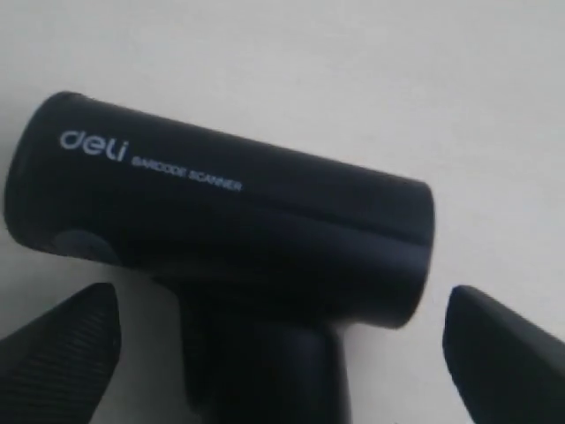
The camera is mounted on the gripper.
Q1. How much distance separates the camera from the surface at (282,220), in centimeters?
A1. 9.2cm

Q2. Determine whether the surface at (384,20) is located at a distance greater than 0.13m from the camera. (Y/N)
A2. Y

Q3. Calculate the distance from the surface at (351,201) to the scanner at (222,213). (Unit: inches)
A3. 1.1in

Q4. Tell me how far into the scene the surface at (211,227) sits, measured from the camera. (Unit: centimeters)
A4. 9.2cm

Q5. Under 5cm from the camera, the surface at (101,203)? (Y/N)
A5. N

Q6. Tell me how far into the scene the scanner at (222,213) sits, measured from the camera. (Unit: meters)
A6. 0.092m

